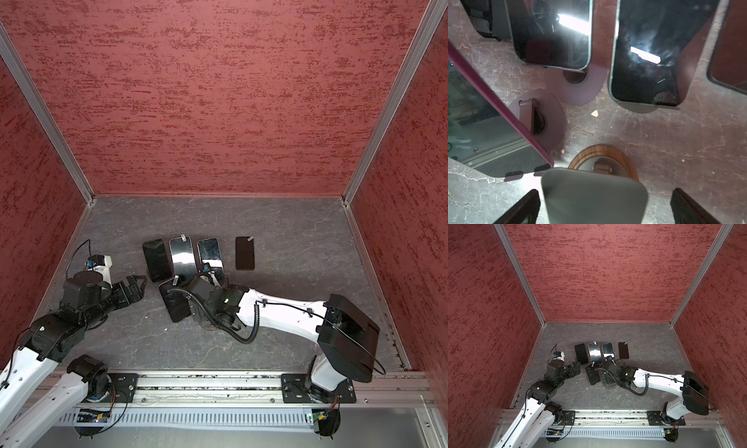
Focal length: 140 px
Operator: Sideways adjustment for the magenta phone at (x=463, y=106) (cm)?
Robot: left 8.2
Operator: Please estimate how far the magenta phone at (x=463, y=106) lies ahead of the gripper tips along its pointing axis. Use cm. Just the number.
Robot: 1.5
